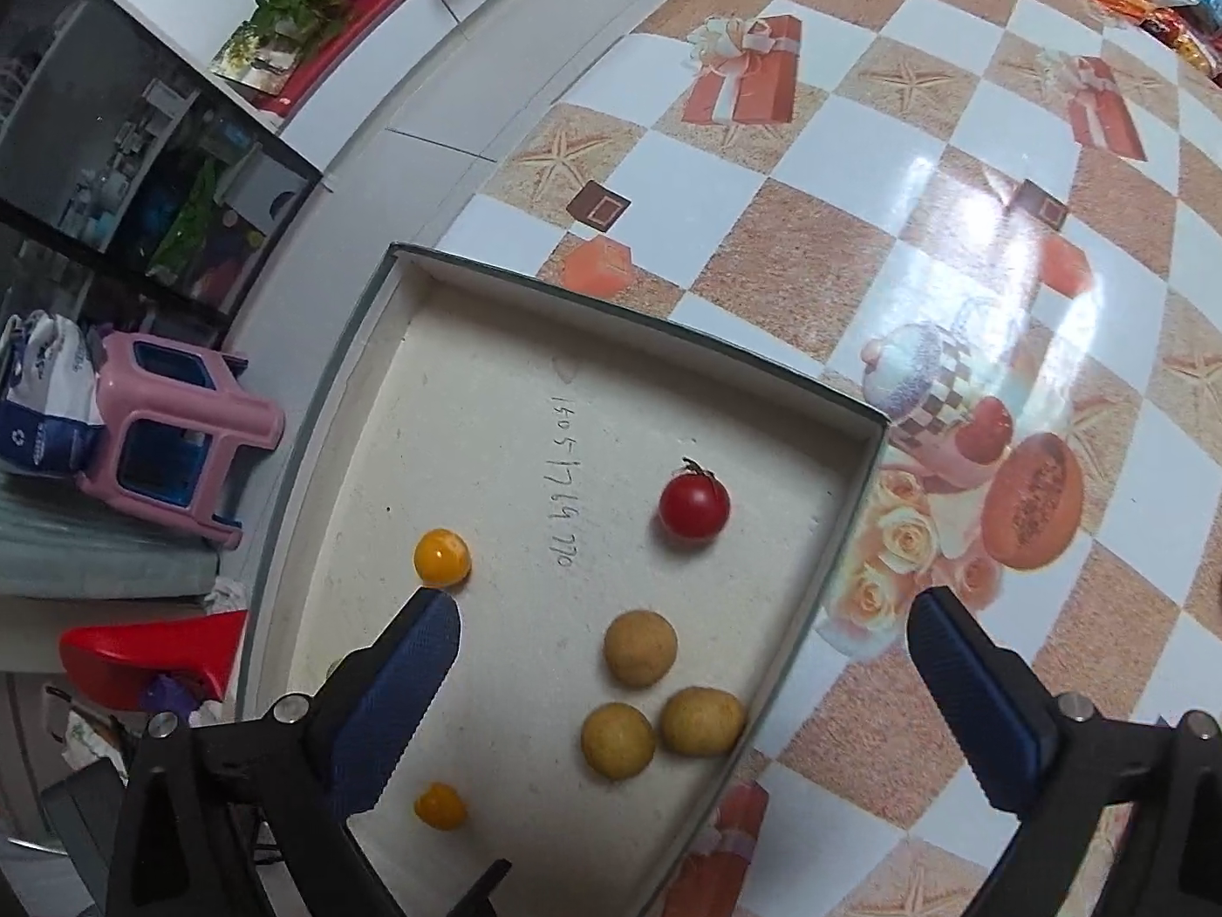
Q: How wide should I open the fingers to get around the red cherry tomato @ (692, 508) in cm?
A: roughly 2.3cm
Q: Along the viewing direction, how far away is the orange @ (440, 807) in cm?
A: roughly 16.7cm
